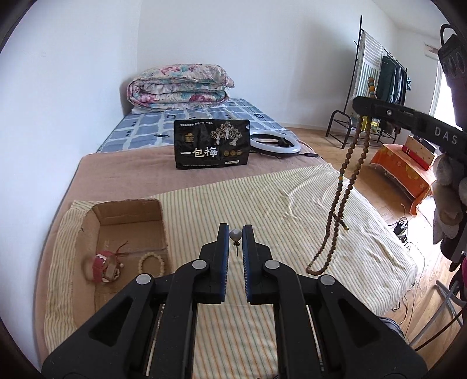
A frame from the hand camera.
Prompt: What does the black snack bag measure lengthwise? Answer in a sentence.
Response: I'd guess 0.233 meters.

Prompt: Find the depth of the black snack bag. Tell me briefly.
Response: Looks like 0.525 meters.

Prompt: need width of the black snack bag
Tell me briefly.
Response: Roughly 0.147 meters.

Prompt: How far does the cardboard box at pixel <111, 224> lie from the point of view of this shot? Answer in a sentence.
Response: I'd say 0.324 meters.

